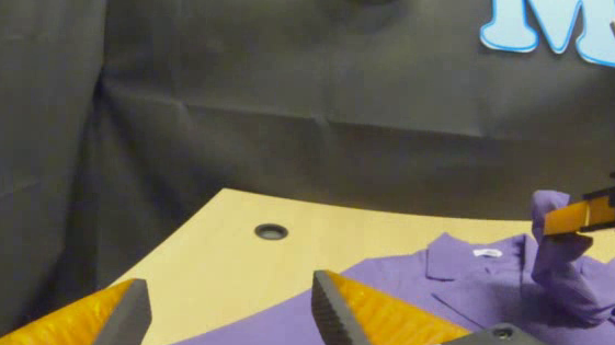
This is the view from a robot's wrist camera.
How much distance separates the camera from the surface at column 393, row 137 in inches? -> 27.2 inches
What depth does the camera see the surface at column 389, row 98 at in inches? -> 26.4 inches
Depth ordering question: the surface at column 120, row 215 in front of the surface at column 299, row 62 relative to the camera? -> no
